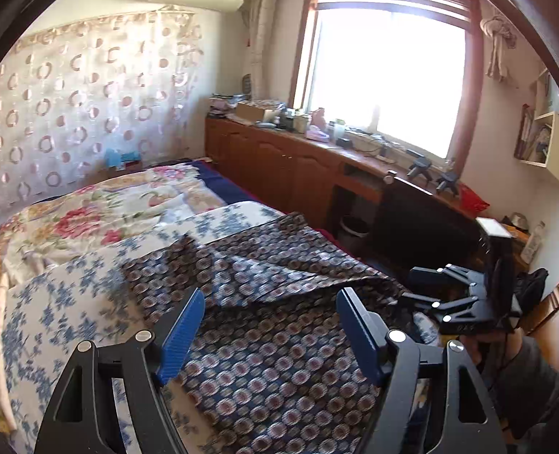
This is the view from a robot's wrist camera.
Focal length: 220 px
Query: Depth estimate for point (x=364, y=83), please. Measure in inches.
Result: 54.8 in
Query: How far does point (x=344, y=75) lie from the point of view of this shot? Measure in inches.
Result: 57.3 in
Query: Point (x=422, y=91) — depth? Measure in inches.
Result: 45.3 in
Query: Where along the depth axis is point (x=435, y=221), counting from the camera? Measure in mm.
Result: 663 mm
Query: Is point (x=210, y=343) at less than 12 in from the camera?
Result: yes
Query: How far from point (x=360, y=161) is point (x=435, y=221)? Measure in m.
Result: 0.711 m
